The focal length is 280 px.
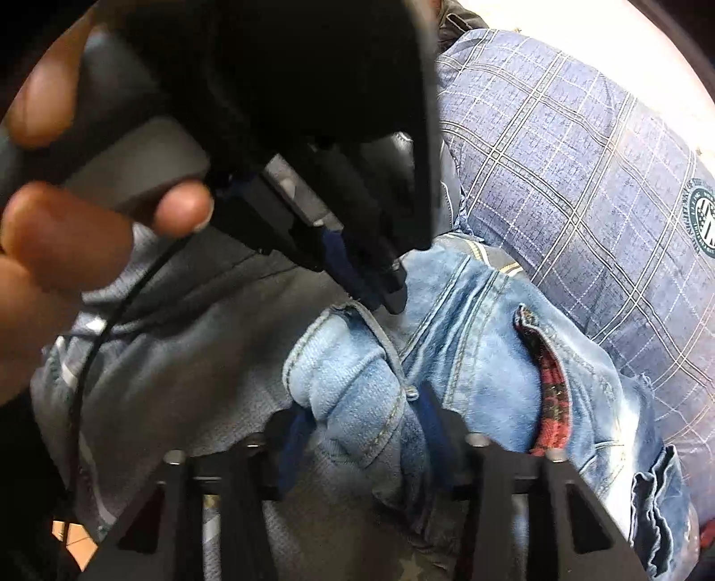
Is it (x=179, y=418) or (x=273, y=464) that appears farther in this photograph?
(x=179, y=418)

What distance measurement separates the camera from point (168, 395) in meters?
0.102

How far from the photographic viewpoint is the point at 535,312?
0.156 metres

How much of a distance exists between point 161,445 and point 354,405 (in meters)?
0.090

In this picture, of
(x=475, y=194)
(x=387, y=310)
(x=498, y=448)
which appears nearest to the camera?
(x=498, y=448)

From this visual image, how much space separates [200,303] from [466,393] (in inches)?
5.76

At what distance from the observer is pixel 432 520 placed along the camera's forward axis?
80 millimetres

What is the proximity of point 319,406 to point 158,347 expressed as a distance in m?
0.095

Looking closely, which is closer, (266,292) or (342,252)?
(342,252)

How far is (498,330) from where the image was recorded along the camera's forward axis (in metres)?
0.143

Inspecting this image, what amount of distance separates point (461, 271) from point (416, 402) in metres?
0.106

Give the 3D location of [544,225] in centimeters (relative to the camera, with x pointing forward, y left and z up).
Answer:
(31.5, -26.1, 12.5)

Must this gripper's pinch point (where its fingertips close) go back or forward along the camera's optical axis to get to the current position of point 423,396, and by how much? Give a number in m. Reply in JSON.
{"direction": "back", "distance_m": 0.028}

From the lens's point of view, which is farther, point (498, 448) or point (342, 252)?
point (342, 252)

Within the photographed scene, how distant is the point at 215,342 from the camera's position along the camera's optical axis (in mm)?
127

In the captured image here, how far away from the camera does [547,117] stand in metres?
0.273

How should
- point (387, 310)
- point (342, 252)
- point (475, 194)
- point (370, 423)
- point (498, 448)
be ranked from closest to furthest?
point (498, 448)
point (370, 423)
point (342, 252)
point (387, 310)
point (475, 194)

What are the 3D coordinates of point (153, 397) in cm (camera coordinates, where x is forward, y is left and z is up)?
(9.8, 9.9, -4.1)

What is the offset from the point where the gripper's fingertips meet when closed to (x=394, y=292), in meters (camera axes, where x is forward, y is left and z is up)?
(0.004, -0.015, 0.046)

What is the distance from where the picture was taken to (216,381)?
114 millimetres

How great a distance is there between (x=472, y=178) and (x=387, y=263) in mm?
359

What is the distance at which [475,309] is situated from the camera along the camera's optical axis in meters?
0.152

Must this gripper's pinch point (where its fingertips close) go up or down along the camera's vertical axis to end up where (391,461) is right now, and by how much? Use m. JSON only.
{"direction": "down", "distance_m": 0.019}

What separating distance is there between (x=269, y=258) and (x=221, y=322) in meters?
0.049

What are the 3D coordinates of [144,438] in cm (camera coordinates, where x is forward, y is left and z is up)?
(8.5, 9.8, -5.7)

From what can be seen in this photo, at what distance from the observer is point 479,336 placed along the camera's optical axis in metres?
0.138

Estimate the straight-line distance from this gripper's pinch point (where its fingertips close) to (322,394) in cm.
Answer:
3.9
